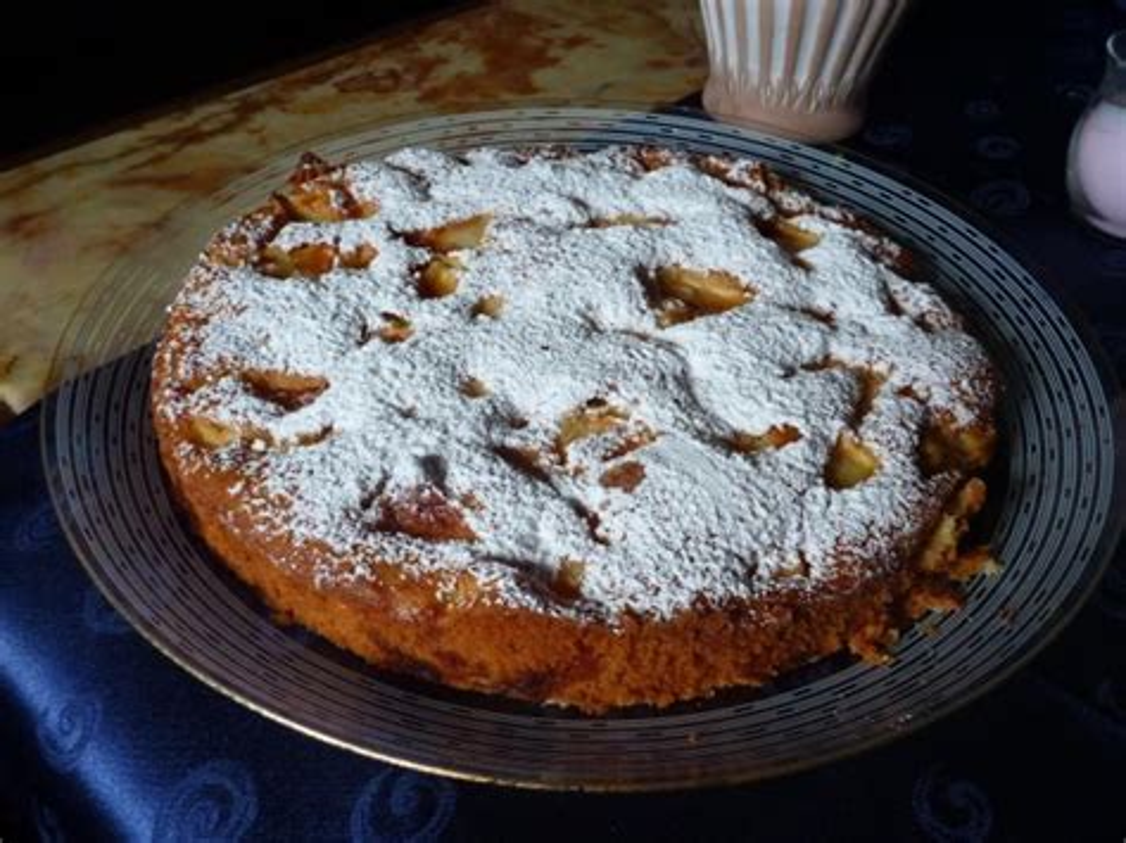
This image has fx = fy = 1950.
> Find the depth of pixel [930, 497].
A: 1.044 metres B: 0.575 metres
B
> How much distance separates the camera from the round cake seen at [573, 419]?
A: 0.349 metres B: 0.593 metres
B
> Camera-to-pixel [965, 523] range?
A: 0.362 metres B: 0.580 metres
B
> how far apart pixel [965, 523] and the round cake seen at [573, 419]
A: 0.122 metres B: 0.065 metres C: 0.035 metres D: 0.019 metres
A
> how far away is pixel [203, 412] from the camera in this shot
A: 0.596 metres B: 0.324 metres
A
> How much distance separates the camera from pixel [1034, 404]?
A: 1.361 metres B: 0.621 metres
B
